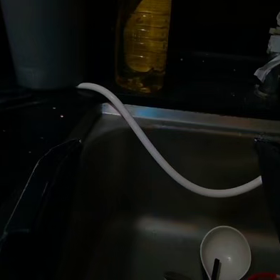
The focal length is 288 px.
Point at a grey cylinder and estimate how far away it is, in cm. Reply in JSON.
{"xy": [38, 16], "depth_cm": 38.3}
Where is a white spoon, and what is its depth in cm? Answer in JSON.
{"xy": [224, 251], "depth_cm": 44.2}
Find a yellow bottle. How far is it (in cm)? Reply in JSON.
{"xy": [143, 31], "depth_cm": 43.7}
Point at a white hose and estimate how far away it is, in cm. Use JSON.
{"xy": [152, 152], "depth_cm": 40.4}
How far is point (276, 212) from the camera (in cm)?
9.2
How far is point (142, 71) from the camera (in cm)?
45.6
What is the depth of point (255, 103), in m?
0.436
